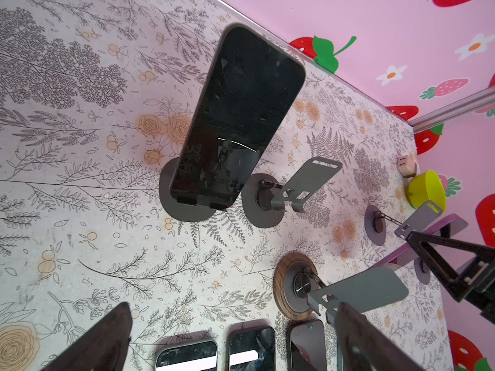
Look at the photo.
Input: Could you estimate how far the wooden disc is from the gripper's fingertips in each direction? Please give signed x, y, z in millimetres, where the axes are x right, y down, z forward.
Output: (95, 43, 239)
